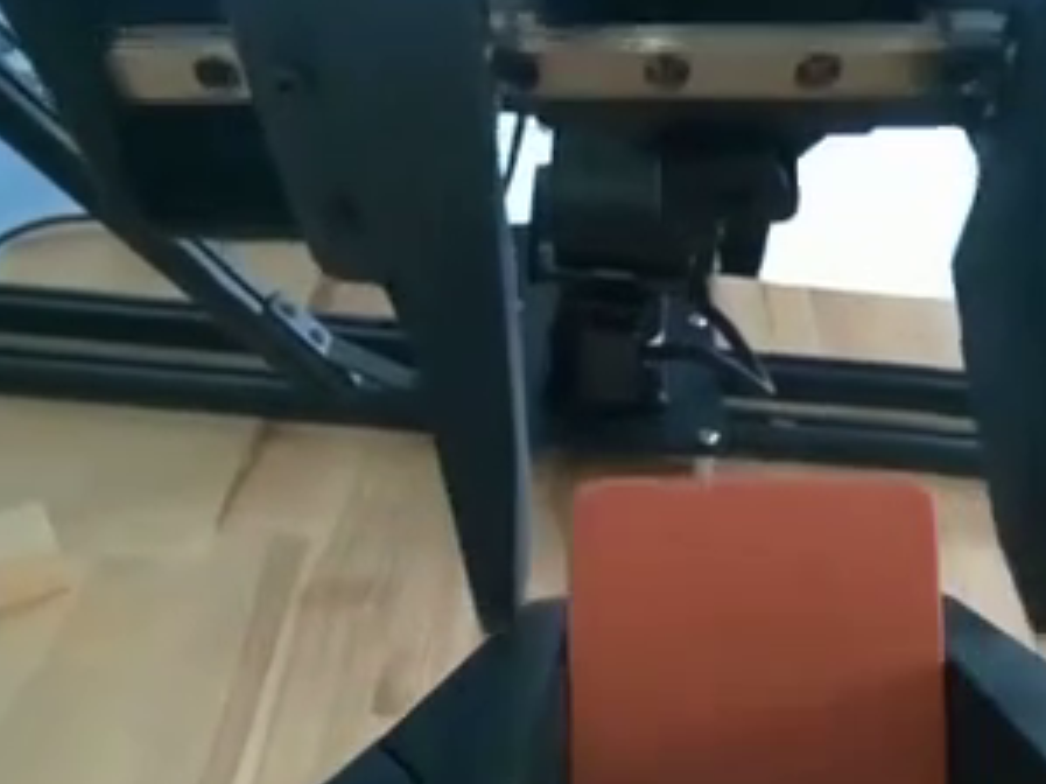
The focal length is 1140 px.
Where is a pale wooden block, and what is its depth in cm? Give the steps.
Position in the image: (22, 568)
Edge pixels: (0, 513), (35, 601)
Size in pixels = √((35 − 0)² + (601 − 513)²) = 95 px
Actual size ≈ 3.9 cm
Depth = focal length × actual size / size in pixels = 1140 × 3.9 / 95 = 46.8 cm
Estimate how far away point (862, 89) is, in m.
0.150
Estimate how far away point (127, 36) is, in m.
0.133
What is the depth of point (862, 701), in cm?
9.1
